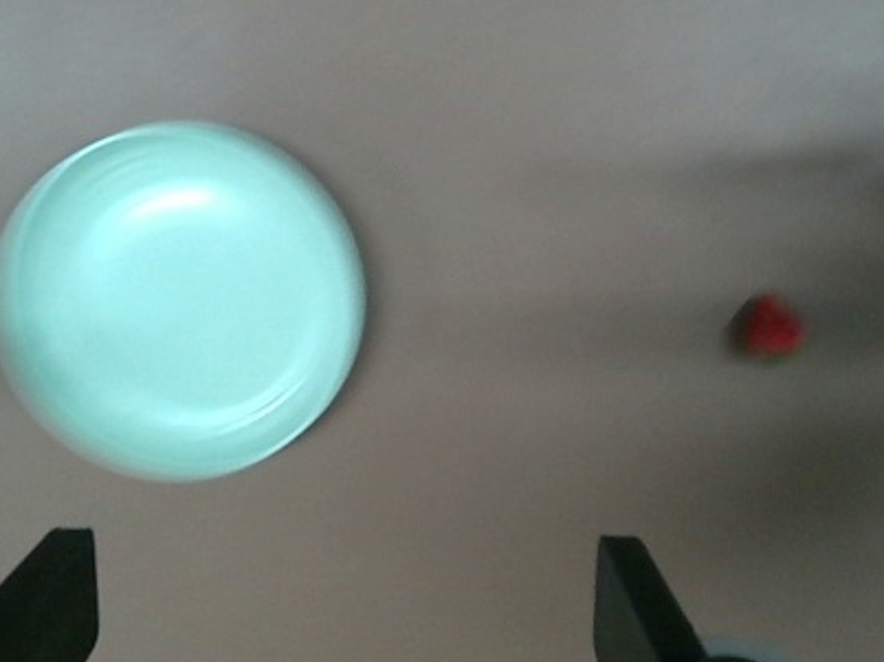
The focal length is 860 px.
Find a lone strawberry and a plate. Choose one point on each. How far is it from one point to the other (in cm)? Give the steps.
Lone strawberry: pixel (766, 328), depth ≈ 49.1 cm
Plate: pixel (179, 300), depth ≈ 49.2 cm
Difference in the image plane ≈ 34.0 cm
Depth difference = 49.2 - 49.1 = 0.1 cm
Total distance = sqrt(difference in the image plane^2 + depth difference^2) = sqrt(34.0^2 + 0.1^2) = 34.0 cm
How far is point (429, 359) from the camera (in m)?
0.50
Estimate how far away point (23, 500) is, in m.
0.52
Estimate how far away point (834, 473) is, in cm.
51.5
